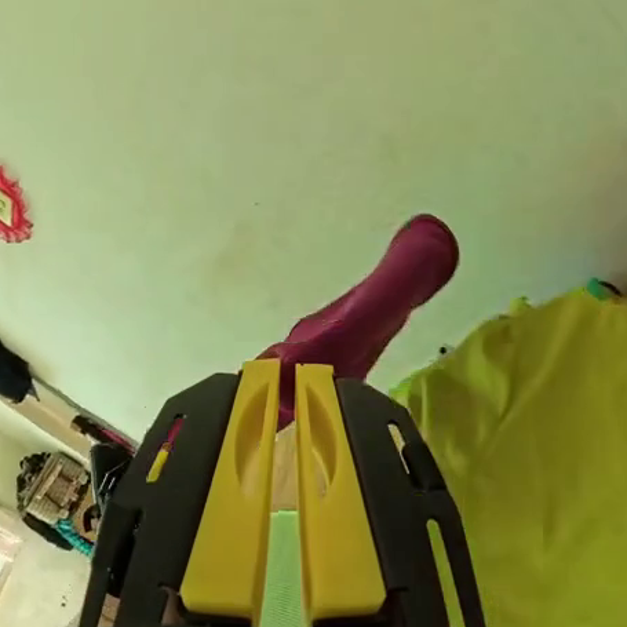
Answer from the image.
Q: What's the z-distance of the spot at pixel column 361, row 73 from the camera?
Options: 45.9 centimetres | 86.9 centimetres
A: 45.9 centimetres
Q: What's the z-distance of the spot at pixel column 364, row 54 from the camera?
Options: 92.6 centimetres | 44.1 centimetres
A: 44.1 centimetres
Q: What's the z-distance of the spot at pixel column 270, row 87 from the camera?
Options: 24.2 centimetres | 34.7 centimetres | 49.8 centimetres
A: 49.8 centimetres
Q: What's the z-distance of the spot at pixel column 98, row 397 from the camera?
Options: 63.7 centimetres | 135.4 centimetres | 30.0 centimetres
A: 135.4 centimetres
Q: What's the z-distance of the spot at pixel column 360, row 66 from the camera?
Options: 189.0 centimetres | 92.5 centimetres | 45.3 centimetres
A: 45.3 centimetres
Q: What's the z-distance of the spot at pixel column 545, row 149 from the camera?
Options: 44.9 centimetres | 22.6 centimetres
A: 44.9 centimetres
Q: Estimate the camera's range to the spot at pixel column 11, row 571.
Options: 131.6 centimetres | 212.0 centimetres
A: 212.0 centimetres
